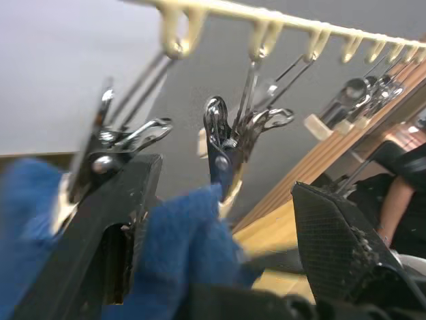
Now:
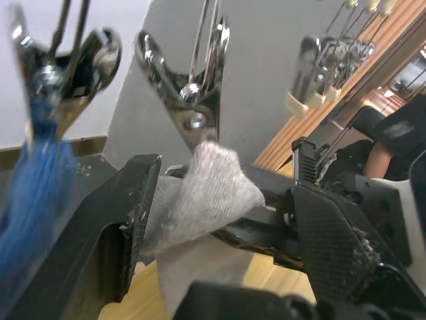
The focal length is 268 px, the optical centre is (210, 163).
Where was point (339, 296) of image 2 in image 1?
on the gripper
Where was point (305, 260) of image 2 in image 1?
on the gripper
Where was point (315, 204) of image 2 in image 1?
on the gripper
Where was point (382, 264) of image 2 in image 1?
on the gripper
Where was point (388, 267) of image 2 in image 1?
on the gripper
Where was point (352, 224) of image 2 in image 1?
on the gripper
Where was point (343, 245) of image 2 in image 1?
on the gripper
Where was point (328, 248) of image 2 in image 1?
on the gripper
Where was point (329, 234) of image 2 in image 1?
on the gripper
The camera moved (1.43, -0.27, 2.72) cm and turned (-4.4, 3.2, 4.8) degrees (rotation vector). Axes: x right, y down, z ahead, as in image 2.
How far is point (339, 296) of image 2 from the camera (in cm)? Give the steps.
Same point in image 1: it moves with the camera, so can't triangulate
Estimated depth ≈ 6.9 cm
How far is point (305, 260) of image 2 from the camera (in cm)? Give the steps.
Same point in image 1: it moves with the camera, so can't triangulate
Estimated depth ≈ 8.7 cm
